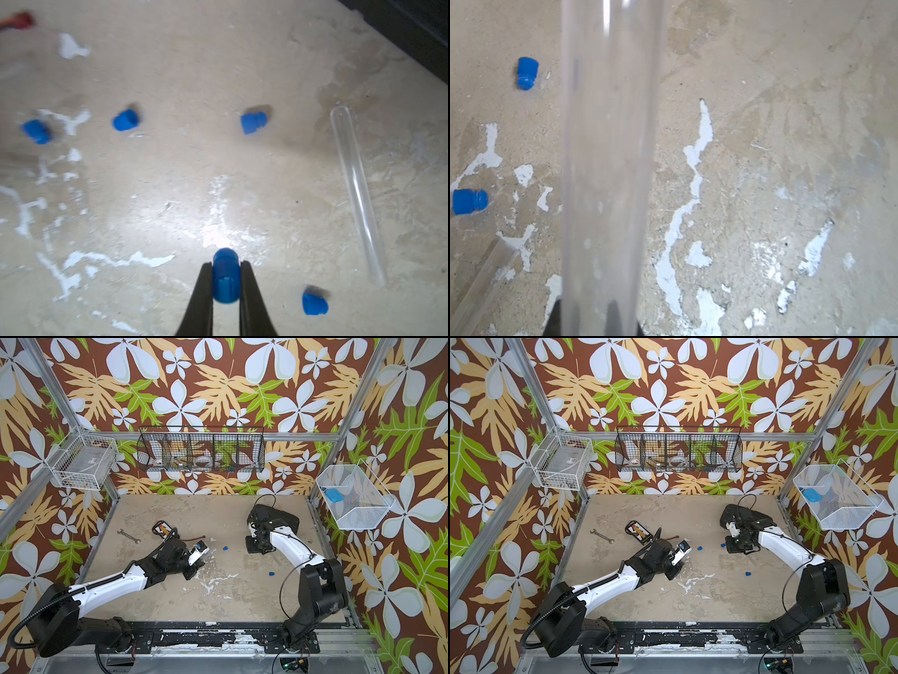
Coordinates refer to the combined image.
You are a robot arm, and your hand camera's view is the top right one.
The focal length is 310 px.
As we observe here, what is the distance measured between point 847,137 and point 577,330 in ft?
0.816

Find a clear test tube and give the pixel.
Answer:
(611, 108)

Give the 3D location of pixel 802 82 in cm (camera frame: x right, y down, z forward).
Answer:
(9.6, -6.4, 27.7)

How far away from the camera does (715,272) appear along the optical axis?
219 mm

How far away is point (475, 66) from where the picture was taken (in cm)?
21.7

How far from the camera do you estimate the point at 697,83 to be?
0.840 ft

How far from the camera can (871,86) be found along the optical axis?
0.289 m

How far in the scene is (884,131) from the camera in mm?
278

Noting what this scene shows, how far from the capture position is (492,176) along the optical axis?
0.653 feet

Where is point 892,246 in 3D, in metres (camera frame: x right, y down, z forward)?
(0.135, 0.046, 0.252)

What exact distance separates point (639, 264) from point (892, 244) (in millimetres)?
166

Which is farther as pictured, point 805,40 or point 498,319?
point 805,40

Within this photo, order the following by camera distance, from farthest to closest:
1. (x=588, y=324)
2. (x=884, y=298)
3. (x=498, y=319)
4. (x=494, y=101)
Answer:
(x=884, y=298) > (x=494, y=101) > (x=498, y=319) > (x=588, y=324)

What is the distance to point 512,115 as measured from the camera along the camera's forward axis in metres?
0.214

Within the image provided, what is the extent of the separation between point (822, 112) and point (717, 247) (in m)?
0.130

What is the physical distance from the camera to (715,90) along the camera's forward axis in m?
0.258

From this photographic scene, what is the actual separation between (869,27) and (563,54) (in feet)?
0.848

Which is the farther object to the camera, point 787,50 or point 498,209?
point 787,50
